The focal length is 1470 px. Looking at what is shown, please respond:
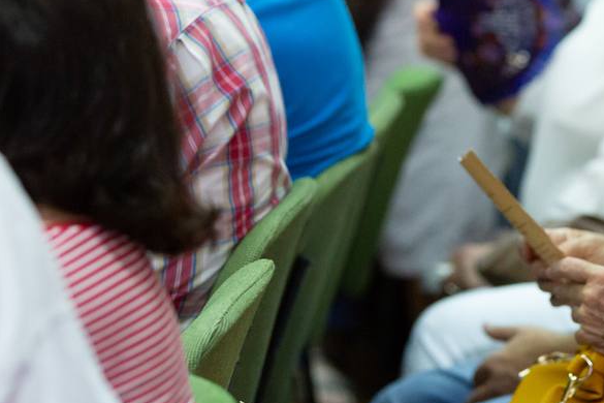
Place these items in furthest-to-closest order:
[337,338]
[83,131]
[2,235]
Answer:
1. [337,338]
2. [83,131]
3. [2,235]

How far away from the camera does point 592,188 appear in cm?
306

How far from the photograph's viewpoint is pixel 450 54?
3.54 m

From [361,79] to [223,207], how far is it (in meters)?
0.73

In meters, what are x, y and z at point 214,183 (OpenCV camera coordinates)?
(-0.13, -0.03, 2.23)

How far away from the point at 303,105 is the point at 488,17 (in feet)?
2.99

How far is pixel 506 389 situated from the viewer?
255 centimetres

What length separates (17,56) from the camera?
1493 millimetres

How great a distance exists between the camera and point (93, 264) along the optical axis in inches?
58.5

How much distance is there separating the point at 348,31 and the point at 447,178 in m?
1.29

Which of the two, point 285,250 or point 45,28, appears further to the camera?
point 285,250

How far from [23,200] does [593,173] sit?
1.99m

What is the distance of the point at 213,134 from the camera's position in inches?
86.4

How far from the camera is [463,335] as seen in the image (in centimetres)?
292

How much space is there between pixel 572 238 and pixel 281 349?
21.3 inches

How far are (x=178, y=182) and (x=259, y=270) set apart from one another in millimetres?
327

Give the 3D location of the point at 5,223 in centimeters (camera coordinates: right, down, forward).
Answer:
(-24, 2, 121)

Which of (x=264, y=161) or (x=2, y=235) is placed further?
(x=264, y=161)

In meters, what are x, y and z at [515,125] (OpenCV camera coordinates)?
(0.53, -0.19, 3.66)

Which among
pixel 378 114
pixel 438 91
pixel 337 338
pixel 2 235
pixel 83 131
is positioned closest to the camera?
pixel 2 235

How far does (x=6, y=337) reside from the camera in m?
1.17

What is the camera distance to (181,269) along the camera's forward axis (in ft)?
6.97

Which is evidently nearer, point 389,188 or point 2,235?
point 2,235
